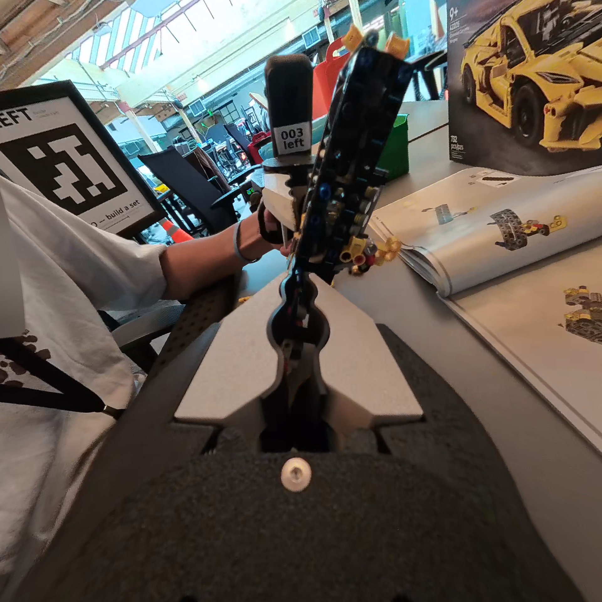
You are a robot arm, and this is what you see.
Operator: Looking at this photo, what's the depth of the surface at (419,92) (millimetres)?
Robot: approximately 3727mm
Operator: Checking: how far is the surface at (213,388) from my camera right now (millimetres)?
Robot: approximately 71mm
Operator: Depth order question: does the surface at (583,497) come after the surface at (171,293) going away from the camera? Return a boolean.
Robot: false
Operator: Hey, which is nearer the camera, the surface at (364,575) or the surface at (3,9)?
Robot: the surface at (364,575)
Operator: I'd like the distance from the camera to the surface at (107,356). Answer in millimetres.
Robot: approximately 356mm
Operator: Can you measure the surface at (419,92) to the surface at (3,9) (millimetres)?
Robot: approximately 5699mm
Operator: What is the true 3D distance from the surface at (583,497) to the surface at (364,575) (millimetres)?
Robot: approximately 165mm
